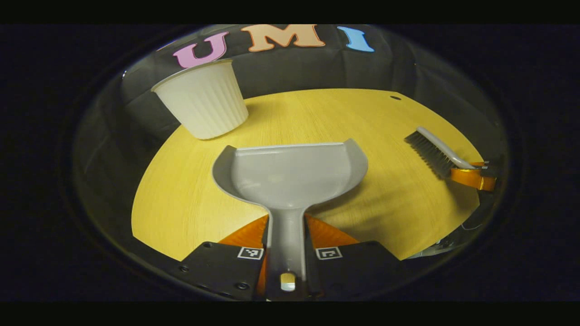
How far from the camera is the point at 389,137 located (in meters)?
0.23

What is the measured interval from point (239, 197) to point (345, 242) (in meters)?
0.13

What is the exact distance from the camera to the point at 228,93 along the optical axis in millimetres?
240

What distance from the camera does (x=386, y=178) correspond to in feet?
0.55

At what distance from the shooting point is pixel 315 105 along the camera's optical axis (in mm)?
354

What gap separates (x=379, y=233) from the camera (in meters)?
0.12

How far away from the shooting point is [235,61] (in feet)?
1.22

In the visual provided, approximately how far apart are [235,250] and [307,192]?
118mm

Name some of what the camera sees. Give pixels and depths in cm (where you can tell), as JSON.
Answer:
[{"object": "yellow wood-grain bench", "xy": [317, 112], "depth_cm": 31.7}, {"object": "broom", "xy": [434, 151]}, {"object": "grey plastic dustpan", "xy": [290, 174], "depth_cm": 19.2}]

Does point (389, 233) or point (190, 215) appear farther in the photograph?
point (190, 215)

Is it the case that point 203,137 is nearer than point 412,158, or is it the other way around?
point 412,158

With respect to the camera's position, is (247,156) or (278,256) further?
(247,156)

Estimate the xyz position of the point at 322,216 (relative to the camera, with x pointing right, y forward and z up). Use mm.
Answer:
(36, 146, -63)

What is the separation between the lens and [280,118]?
318mm

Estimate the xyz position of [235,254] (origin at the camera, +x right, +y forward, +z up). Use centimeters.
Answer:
(-3.1, 6.4, -5.8)

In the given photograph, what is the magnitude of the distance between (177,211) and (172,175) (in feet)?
0.35

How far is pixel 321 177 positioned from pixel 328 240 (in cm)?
10.7

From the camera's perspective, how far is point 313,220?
4.66 inches
